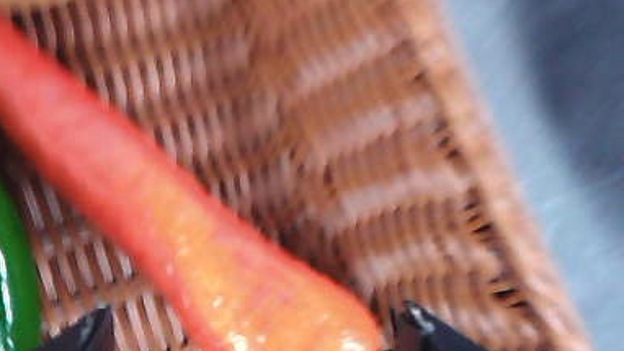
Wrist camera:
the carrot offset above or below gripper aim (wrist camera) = down by 1.2 inches
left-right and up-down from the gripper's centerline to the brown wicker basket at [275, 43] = right by 0.2 inches, up by 1.2 inches
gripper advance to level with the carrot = 1.8 inches
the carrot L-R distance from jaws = right by 0.3 inches
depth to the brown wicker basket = 9.2 inches
